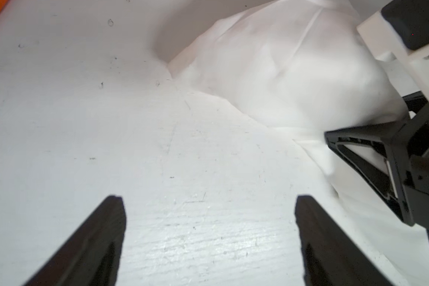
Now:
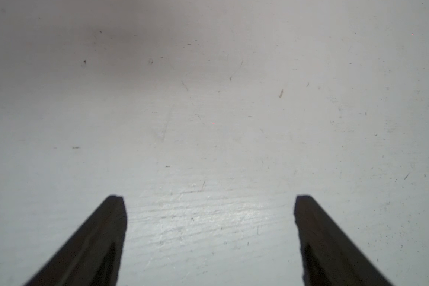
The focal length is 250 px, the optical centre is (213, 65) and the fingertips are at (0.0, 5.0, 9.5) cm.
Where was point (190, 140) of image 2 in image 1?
[192, 153]
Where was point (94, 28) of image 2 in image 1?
[110, 55]
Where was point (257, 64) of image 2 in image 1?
[252, 86]
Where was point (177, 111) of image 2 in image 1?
[180, 127]
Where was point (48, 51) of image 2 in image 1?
[72, 75]
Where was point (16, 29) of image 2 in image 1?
[47, 57]
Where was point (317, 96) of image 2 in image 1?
[309, 115]
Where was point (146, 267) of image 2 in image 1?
[152, 272]
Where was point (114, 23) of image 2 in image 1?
[126, 51]
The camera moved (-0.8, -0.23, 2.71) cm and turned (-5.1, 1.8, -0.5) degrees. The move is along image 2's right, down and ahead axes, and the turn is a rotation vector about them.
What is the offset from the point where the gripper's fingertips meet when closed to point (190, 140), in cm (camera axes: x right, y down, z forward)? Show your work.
Match in image 1: (192, 153)
Lens distortion: small, but non-square pixels can throw off triangulation
Estimated depth ≈ 19.2 cm
Right of the camera ≈ -1.8 cm
Down from the camera ≈ 5.4 cm
From the fingertips = (right, down, depth) − fingertips = (-1.8, 5.4, 19.2) − (0.0, 5.0, 9.5) = (-1.8, 0.4, 9.7) cm
If I closed now, would that point be between the fingertips? no
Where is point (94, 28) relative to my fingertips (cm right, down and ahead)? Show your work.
Match in image 1: (110, 55)
Lens distortion: small
Corrected for the turn = (110, 55) rotated by (5.1, -1.8, 0.5) degrees = (100, 31)
Parallax in x = 100 − 94 = 6 px, too small to triangulate
Estimated depth ≈ 17.0 cm
Right of the camera = (x − centre x) × depth / focal length = (94 − 213) × 17.0 / 250 = -8.1 cm
Down from the camera = (y − centre y) × depth / focal length = (28 − 65) × 17.0 / 250 = -2.5 cm
From the fingertips = (right, down, depth) − fingertips = (-8.1, -2.5, 17.0) − (0.0, 5.0, 9.5) = (-8.1, -7.5, 7.5) cm
If I closed now, would that point be between the fingertips? no
